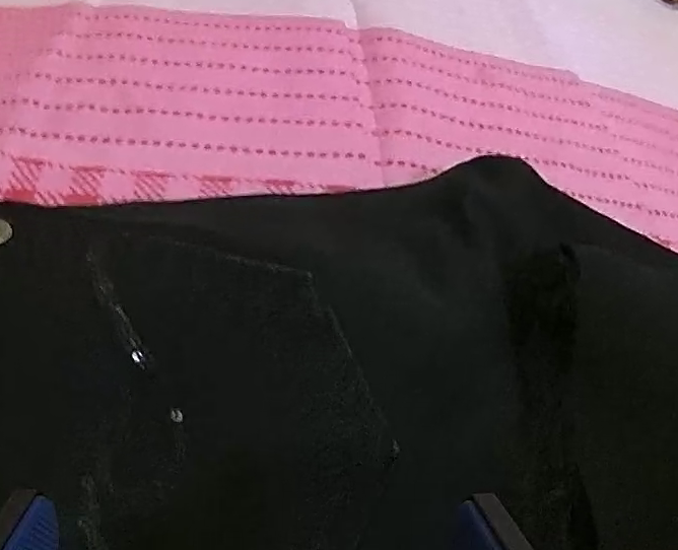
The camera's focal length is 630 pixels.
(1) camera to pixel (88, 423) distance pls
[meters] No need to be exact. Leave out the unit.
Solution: 0.15
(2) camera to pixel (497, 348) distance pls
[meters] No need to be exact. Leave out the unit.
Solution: 0.21
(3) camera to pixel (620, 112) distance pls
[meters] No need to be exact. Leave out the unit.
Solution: 0.37
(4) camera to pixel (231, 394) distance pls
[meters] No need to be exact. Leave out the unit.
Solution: 0.17
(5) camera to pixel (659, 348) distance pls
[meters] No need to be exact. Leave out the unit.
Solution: 0.23
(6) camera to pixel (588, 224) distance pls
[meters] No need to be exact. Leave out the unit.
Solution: 0.26
